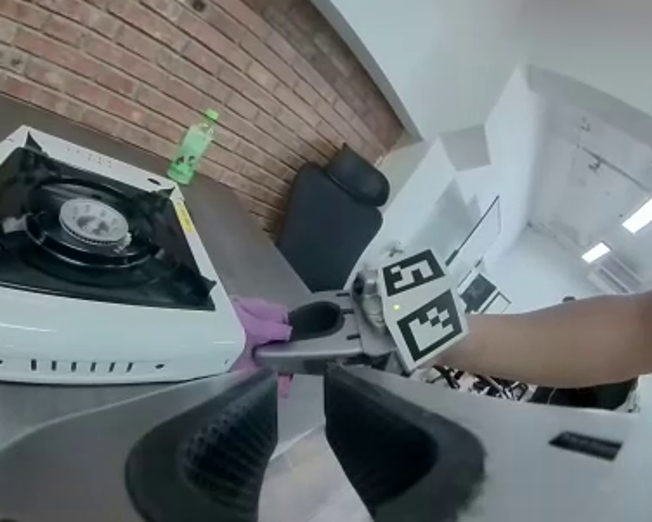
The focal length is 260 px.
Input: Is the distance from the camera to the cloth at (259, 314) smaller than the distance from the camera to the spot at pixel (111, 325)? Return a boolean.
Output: false
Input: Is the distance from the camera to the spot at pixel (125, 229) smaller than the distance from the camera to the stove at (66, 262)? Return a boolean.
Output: false
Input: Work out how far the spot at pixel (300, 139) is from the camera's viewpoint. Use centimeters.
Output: Somewhere near 95.4 centimeters.
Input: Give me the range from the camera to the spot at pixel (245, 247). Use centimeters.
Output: Around 57.5 centimeters.
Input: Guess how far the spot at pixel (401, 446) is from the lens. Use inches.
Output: Roughly 2.8 inches.
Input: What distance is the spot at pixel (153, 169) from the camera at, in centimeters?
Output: It's 57.9 centimeters away.
